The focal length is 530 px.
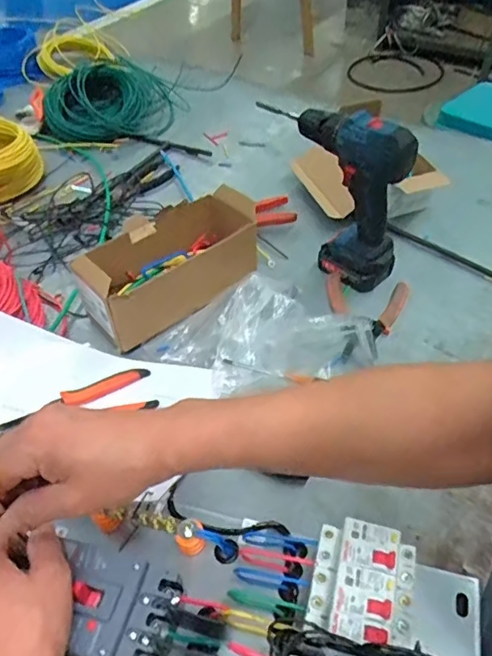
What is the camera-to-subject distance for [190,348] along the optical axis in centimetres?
64.9

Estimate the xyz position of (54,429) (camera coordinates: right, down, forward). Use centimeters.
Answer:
(-12.7, 6.8, 35.2)

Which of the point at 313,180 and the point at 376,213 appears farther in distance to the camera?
the point at 313,180

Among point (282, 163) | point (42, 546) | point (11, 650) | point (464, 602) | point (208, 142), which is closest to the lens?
point (11, 650)

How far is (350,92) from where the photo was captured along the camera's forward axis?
2.587m

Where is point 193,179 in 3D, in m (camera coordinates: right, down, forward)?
(-0.090, -0.257, 0.914)

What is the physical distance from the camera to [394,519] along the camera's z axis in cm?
51.0

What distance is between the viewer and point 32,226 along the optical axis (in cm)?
82.8

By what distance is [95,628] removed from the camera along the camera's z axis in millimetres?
382

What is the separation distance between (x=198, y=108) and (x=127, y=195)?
1.004ft

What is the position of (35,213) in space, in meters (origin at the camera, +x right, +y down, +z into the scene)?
(-0.336, -0.182, 0.845)

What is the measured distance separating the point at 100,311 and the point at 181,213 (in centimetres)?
17.7

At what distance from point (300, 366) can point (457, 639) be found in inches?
11.64

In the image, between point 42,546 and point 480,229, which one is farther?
point 480,229

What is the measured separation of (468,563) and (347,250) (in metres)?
0.395

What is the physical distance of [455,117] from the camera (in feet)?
5.176

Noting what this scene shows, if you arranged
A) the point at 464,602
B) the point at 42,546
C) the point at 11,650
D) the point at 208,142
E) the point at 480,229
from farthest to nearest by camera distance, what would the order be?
the point at 208,142, the point at 480,229, the point at 464,602, the point at 42,546, the point at 11,650

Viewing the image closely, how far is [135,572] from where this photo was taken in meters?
0.410

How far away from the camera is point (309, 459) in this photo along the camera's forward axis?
0.372m

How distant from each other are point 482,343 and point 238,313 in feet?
0.996

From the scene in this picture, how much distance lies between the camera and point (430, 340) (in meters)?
0.654

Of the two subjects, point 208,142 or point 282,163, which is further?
point 208,142

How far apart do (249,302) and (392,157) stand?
0.759 feet
